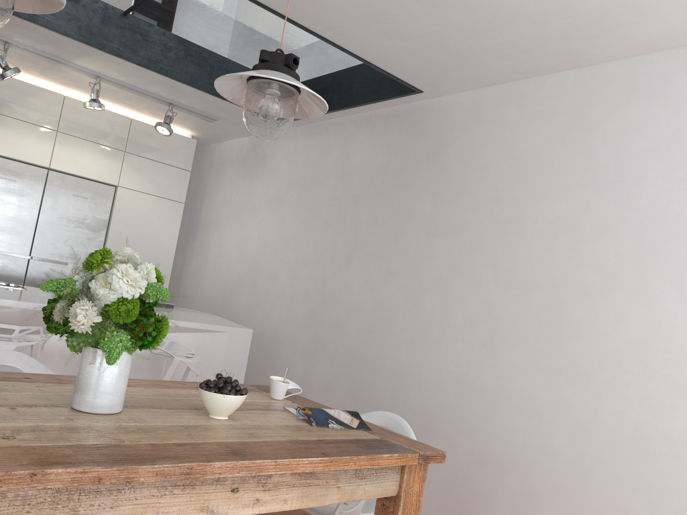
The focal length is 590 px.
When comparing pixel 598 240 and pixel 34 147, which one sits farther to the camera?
pixel 34 147

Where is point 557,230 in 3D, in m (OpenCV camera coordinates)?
(1.05, -0.13, 2.93)

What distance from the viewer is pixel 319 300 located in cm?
423

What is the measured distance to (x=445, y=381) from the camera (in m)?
3.27

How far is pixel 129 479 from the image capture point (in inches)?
46.6

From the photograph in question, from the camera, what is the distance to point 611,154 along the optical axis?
2.80 metres

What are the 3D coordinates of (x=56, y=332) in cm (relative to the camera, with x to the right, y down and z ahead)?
(-71, 19, 147)

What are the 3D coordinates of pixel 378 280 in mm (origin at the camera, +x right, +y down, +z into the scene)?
(222, 149, 3819)

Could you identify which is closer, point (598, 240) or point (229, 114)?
point (598, 240)

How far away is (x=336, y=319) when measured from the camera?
4.06m

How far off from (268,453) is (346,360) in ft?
8.10

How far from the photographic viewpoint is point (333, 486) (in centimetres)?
160

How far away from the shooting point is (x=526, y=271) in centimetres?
302

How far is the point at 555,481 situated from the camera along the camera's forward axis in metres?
2.71

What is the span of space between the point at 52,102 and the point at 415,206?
3.17 m

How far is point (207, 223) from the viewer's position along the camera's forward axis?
18.8 ft

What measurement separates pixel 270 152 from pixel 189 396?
3.38 meters

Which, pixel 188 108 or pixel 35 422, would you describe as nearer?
pixel 35 422

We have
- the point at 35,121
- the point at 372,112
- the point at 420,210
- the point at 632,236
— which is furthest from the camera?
the point at 35,121

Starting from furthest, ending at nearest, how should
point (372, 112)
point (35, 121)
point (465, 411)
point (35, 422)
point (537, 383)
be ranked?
point (35, 121) → point (372, 112) → point (465, 411) → point (537, 383) → point (35, 422)

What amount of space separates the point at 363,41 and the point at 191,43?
1706mm

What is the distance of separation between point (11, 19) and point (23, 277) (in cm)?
204

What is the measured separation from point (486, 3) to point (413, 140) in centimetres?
130
